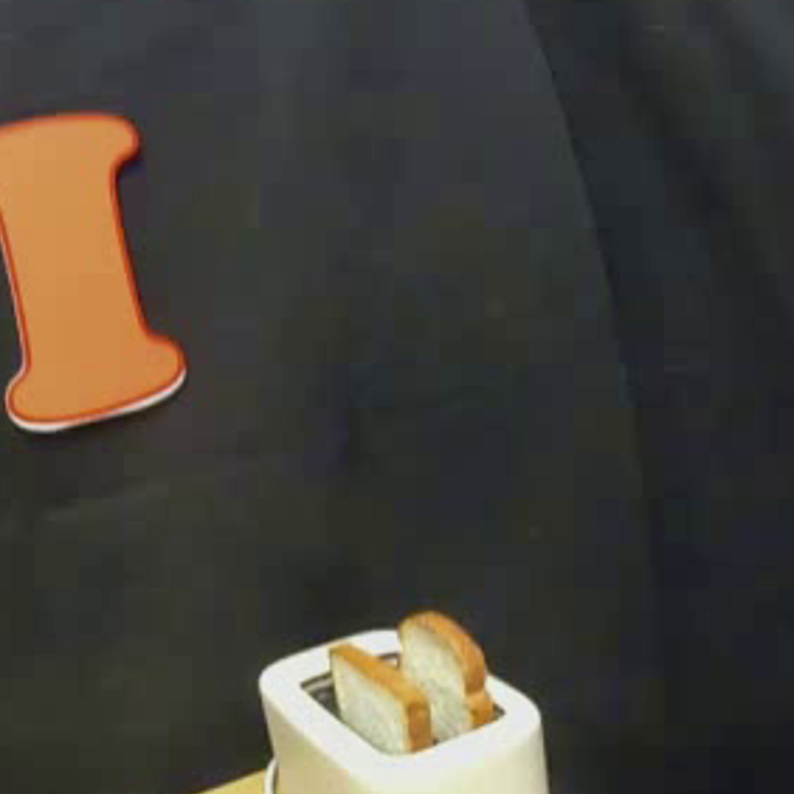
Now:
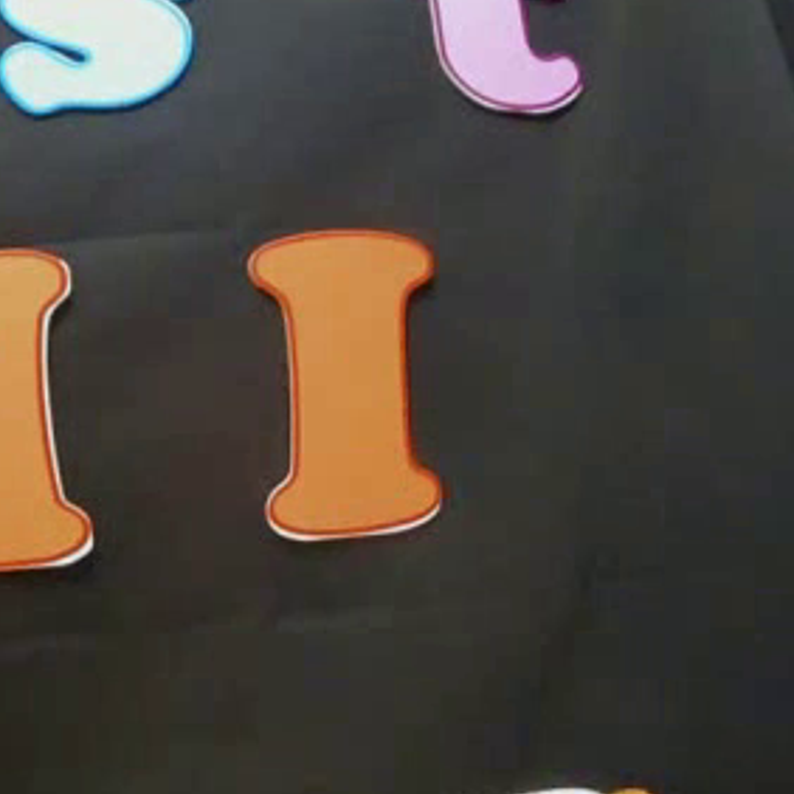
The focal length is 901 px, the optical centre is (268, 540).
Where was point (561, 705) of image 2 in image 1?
[348, 552]
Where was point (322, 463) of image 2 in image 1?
[54, 348]
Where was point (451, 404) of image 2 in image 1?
[178, 270]
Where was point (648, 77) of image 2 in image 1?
out of view
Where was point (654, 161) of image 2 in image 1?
[357, 15]
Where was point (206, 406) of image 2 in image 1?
out of view
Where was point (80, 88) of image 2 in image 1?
out of view
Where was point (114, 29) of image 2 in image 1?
out of view
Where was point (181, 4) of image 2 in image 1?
out of view
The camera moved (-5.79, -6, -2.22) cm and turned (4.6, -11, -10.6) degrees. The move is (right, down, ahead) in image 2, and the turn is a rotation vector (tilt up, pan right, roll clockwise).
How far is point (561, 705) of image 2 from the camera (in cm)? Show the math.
Match in image 1: (348, 552)
Lens distortion: too large to triangulate
Depth by eye ≈ 85.5 cm
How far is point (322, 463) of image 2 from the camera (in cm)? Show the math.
Match in image 1: (54, 348)
Lens distortion: too large to triangulate
Depth by eye ≈ 78.4 cm
